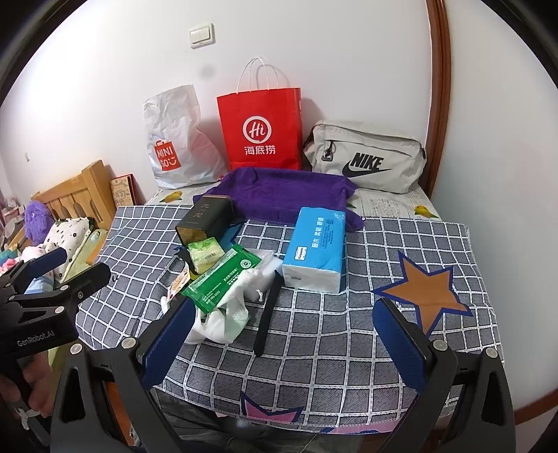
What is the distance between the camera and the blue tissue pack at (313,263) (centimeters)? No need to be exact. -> 31 centimeters.
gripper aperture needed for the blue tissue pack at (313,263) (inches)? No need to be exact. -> 3 inches.
